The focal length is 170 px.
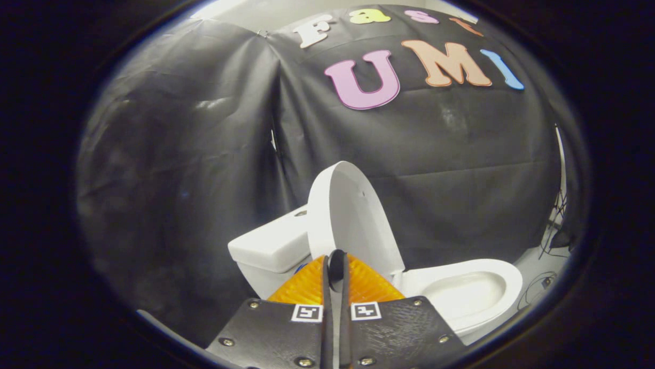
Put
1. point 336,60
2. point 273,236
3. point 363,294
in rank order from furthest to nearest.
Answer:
point 336,60
point 273,236
point 363,294

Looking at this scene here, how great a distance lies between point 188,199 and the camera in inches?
16.99

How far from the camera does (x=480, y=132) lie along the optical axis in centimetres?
48.1

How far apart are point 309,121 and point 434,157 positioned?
0.578 m

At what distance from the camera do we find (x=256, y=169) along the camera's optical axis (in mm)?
598

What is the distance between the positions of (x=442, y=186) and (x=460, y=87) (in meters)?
0.517

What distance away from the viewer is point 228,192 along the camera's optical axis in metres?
0.518

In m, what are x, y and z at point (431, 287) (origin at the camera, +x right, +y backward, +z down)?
(0.279, -0.330, 0.320)

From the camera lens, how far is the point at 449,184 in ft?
1.908

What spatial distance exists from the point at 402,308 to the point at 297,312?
50 mm

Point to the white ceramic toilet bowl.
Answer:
(471, 290)

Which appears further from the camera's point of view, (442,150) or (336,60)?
(336,60)

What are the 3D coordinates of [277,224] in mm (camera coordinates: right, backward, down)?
(-92, -302, 83)

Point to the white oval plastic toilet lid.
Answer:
(349,216)

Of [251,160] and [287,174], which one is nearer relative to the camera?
[251,160]

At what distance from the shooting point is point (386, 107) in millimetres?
648

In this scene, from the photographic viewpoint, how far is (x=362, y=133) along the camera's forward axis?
0.715m

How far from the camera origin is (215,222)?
476 mm

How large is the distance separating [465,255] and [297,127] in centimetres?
103.3

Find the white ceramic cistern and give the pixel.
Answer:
(271,248)
